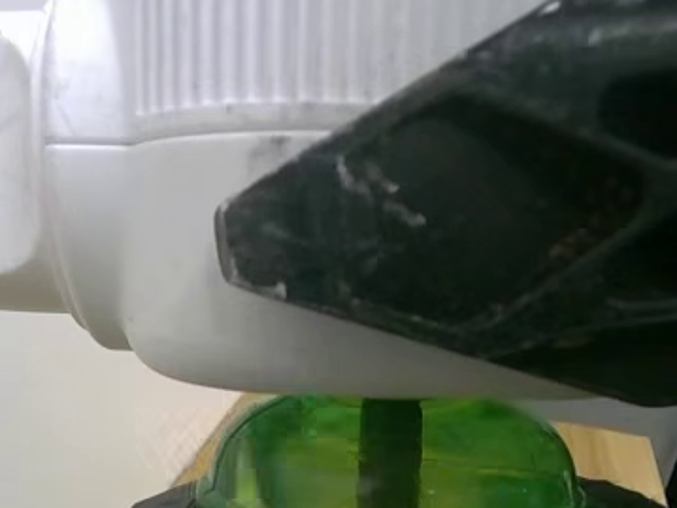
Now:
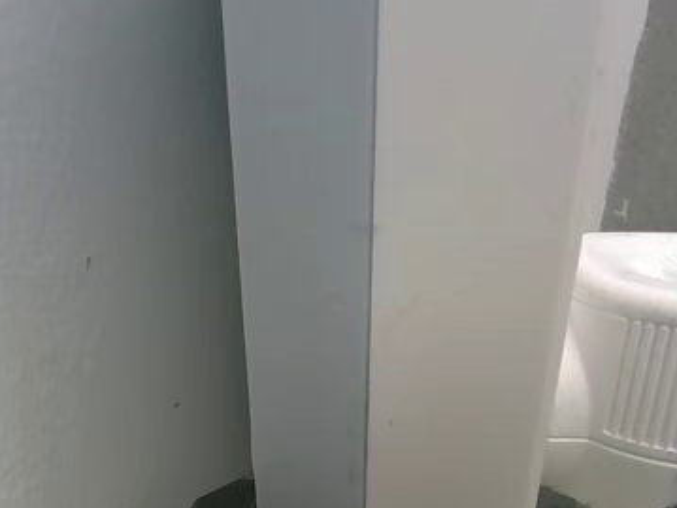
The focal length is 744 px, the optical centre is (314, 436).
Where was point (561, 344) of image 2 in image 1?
moved
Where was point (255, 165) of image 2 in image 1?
out of view
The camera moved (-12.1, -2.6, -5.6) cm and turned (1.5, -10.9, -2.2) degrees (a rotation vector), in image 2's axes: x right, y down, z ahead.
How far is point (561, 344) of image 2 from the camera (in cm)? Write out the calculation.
Same point in image 1: it moved, so can't triangulate
Depth by eye ≈ 6.8 cm
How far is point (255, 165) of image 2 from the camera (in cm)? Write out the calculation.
Same point in image 1: out of view, so can't triangulate
Depth by eye ≈ 6.2 cm
